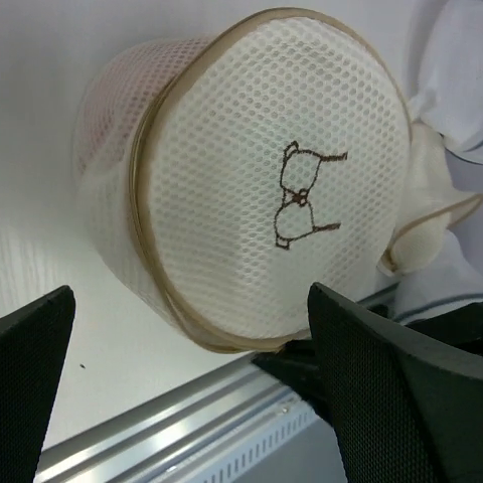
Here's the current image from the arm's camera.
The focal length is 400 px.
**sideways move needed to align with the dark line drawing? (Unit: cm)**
4.9 cm to the right

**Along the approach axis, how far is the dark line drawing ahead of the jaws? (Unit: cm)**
~4.8 cm

